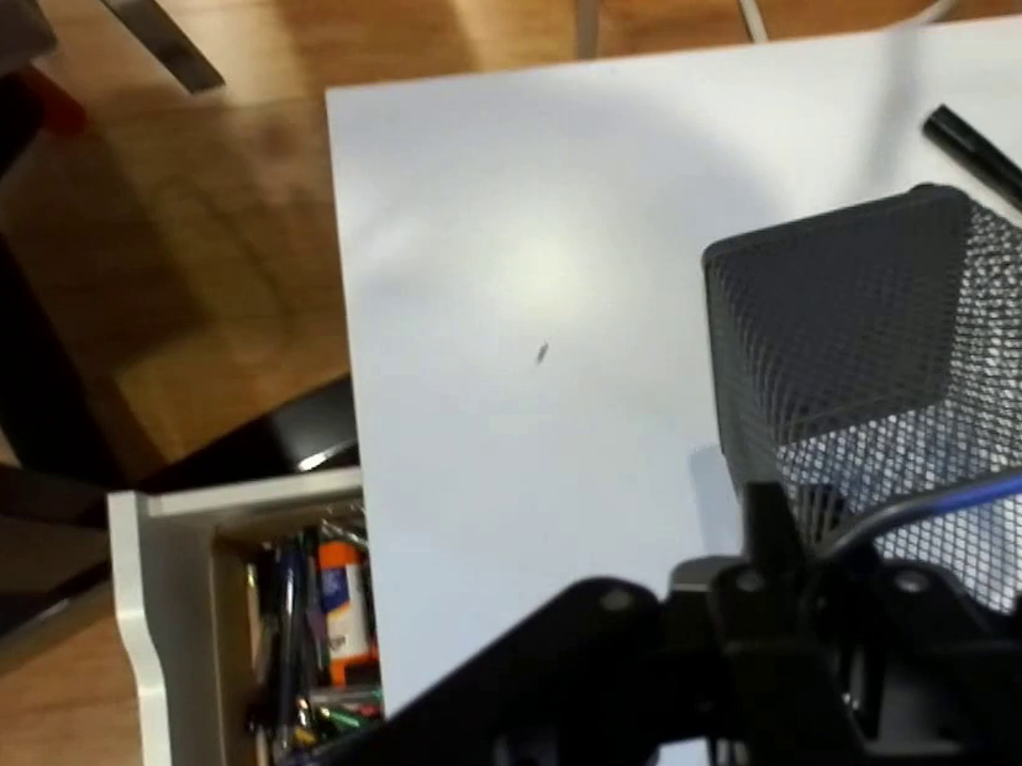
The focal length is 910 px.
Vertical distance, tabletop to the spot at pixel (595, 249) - 0.0 cm.
